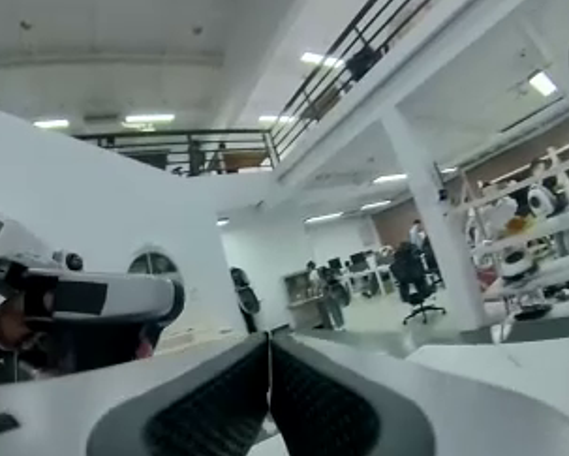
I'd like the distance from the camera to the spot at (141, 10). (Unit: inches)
151.0 in
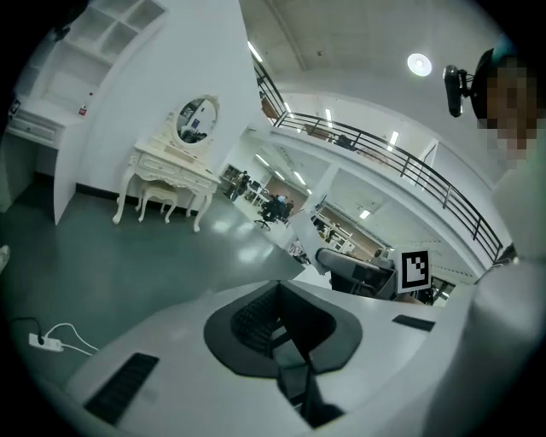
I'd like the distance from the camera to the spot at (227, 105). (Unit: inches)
49.7 in
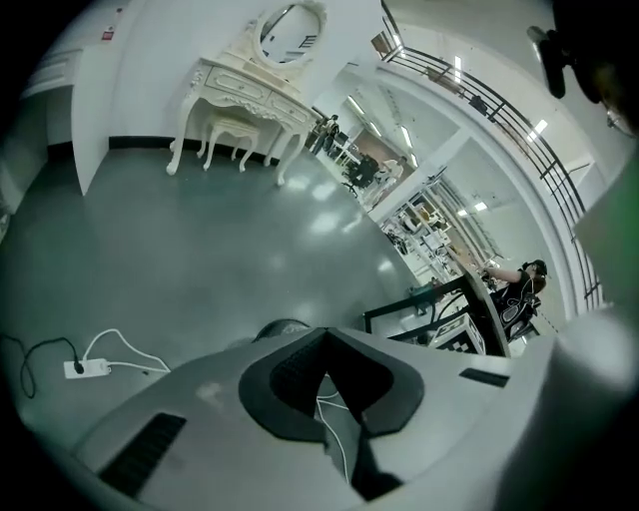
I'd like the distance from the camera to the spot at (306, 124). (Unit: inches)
38.8 in
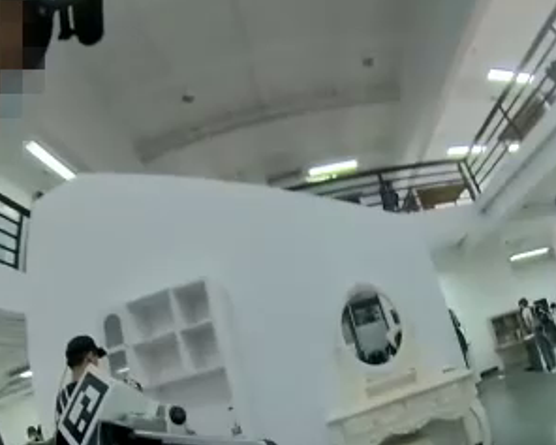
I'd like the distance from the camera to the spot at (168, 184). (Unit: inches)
109.7 in
